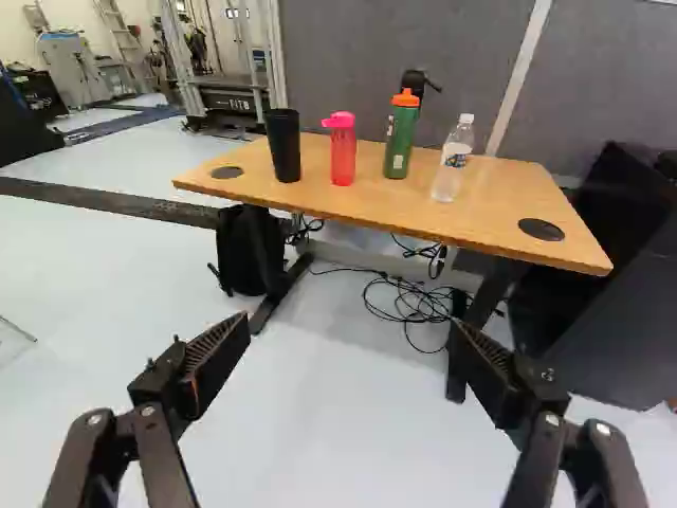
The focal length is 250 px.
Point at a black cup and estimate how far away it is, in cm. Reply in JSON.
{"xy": [280, 121], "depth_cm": 58.5}
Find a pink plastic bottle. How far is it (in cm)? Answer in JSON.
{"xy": [342, 121], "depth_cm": 59.2}
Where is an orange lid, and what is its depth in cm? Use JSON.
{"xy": [405, 100], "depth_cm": 61.1}
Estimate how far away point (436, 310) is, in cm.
123.0
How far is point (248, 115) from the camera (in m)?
3.033
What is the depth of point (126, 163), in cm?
262.8
